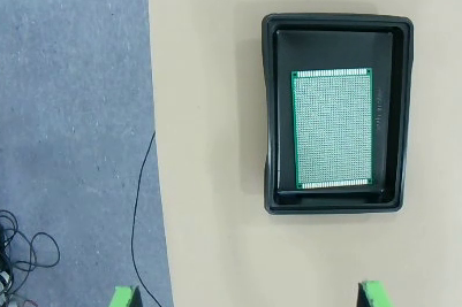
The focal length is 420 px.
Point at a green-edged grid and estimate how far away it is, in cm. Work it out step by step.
Pixel: (333, 130)
Edges: (331, 69), (336, 186)
Size in the image = sqrt((336 - 331)^2 + (186 - 69)^2) = 117 px
Physical size ≈ 12.0 cm
Depth = focal length * physical size / size in the image = 420 * 12.0 / 117 = 43.1 cm
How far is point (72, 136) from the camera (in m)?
1.29
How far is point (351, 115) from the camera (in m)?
0.40
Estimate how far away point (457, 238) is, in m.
0.44
